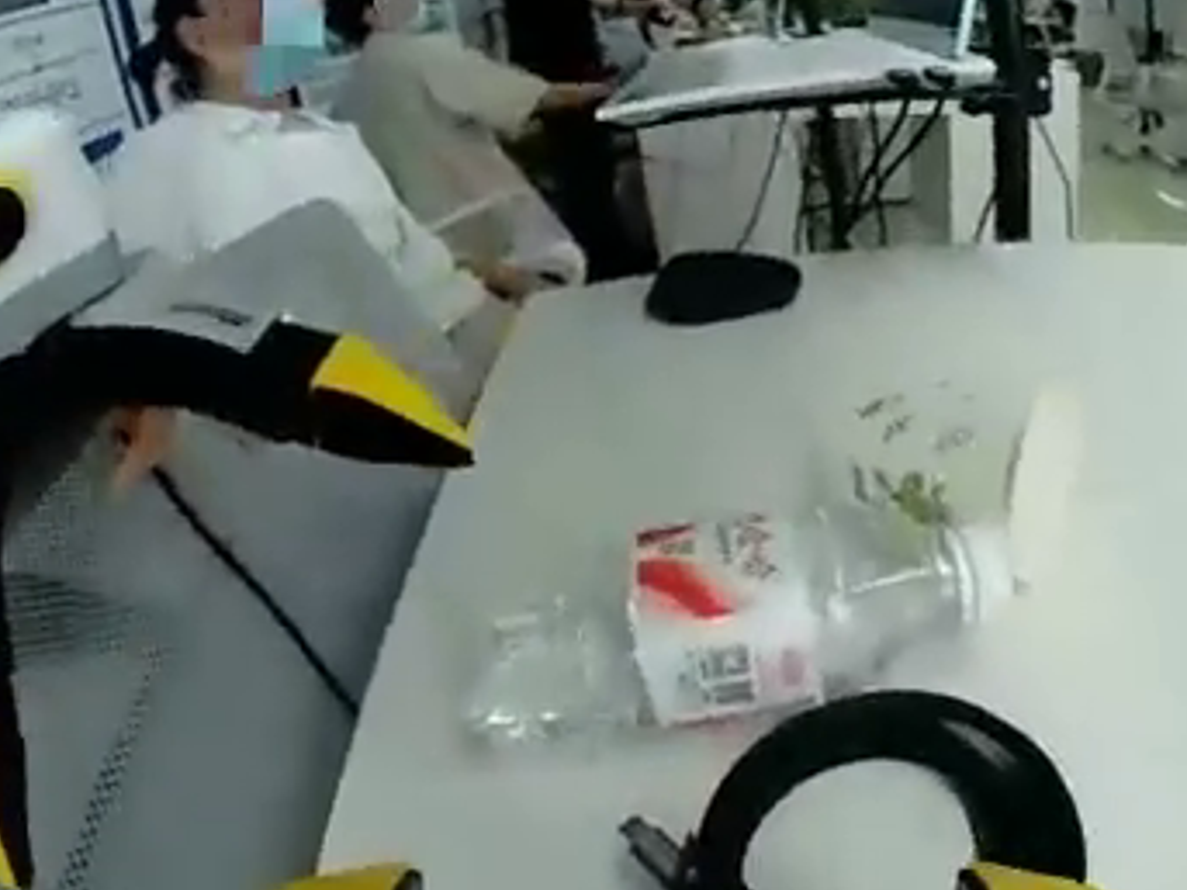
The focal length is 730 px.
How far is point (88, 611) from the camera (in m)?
0.19
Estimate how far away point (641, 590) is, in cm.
20.2
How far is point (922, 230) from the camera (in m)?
1.95
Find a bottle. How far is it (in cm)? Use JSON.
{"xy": [745, 614], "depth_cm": 19.4}
